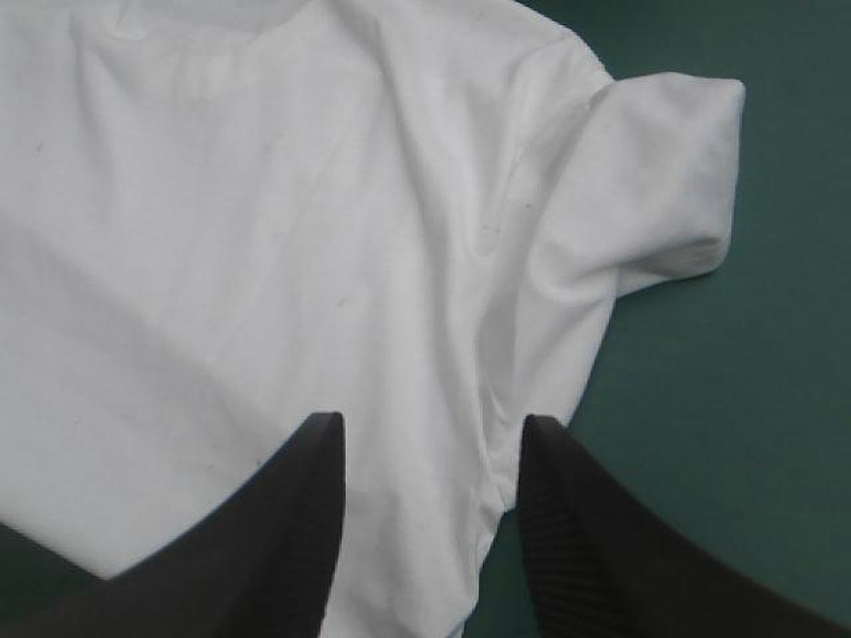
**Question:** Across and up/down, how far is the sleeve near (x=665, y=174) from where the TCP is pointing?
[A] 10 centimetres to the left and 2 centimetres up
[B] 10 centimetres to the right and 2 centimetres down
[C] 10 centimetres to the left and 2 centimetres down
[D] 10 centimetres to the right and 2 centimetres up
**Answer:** D

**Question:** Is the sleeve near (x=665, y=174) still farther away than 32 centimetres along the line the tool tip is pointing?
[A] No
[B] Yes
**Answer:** A

